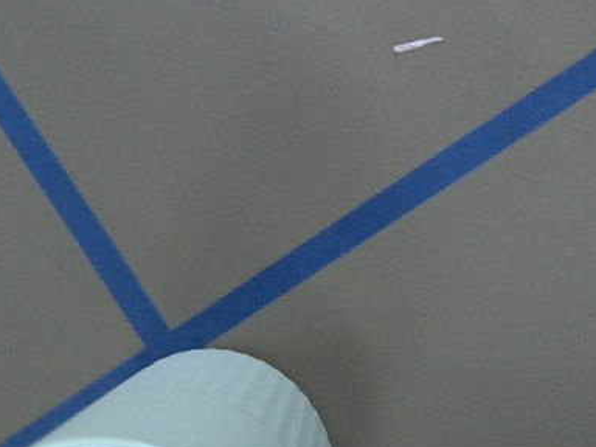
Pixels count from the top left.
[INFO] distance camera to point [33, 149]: 229 mm.
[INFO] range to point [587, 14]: 211 mm.
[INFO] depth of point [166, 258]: 226 mm.
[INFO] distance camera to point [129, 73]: 225 mm.
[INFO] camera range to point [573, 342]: 215 mm.
